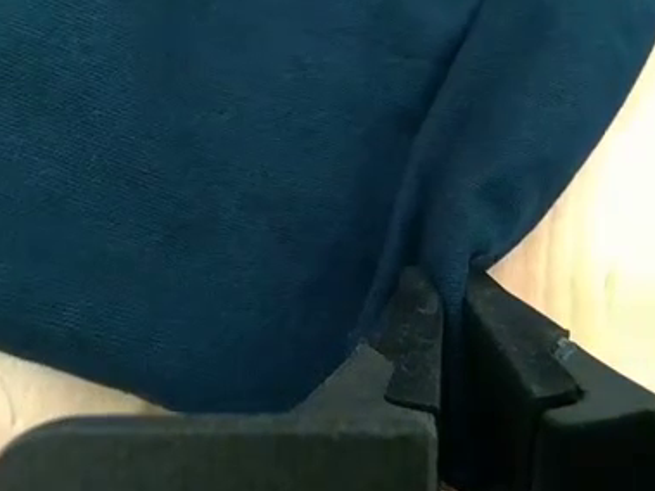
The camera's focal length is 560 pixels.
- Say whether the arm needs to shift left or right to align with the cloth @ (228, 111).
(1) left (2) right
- (1) left
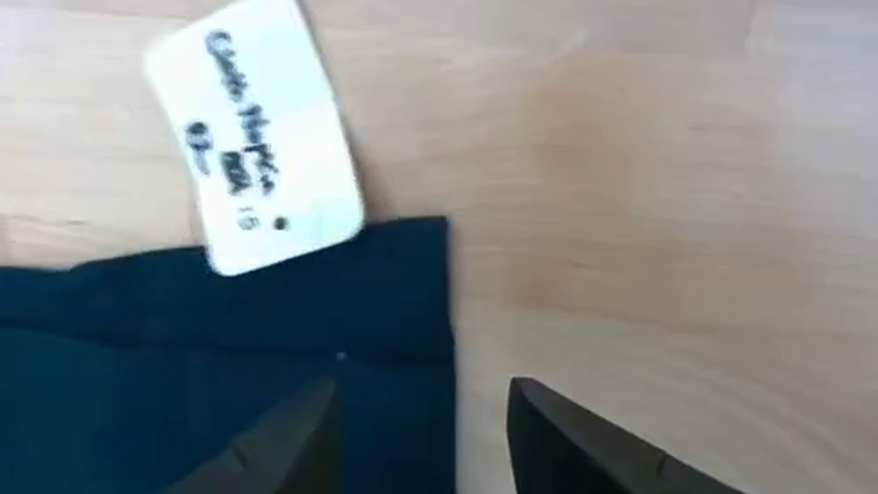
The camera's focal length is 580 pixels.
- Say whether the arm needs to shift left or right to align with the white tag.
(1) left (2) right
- (1) left
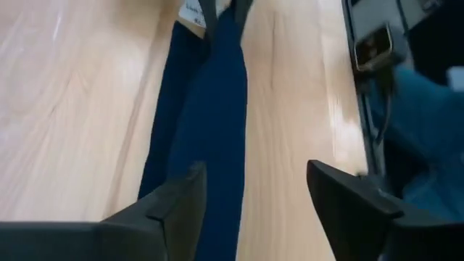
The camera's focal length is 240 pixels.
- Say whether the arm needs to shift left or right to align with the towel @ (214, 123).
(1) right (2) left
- (2) left
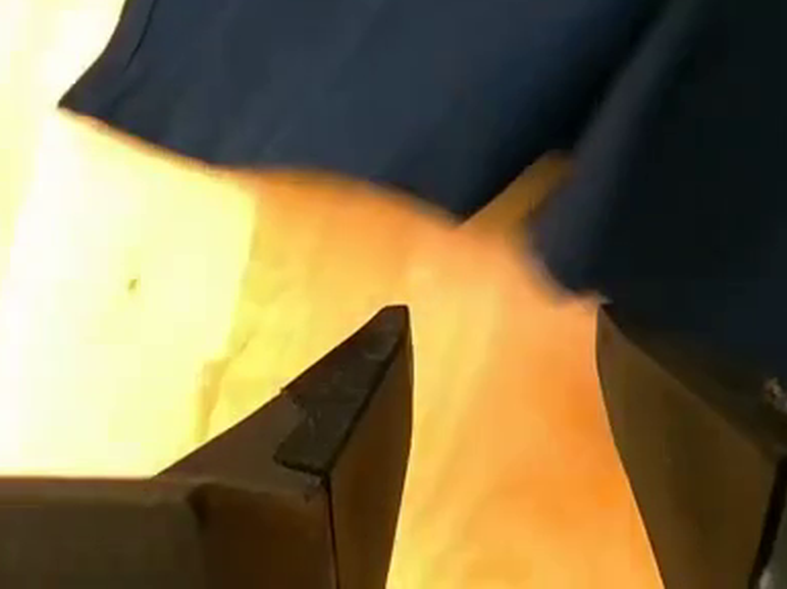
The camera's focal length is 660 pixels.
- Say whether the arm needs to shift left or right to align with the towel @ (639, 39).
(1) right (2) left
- (1) right
